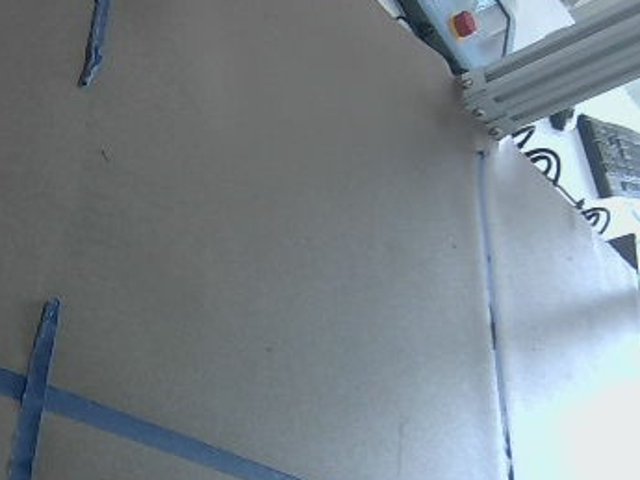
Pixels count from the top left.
<question>distance from camera to the point at 240,78?</question>
<answer>19.7 inches</answer>
<question>If I'm looking through this camera, how far away is the point at 453,171?</question>
<answer>27.9 inches</answer>
<question>What depth does the camera see the point at 331,54 at?</question>
<answer>23.8 inches</answer>
<question>Is the point at 557,101 farther from the camera than the point at 273,314, or is it the other way around?</question>
<answer>The point at 557,101</answer>
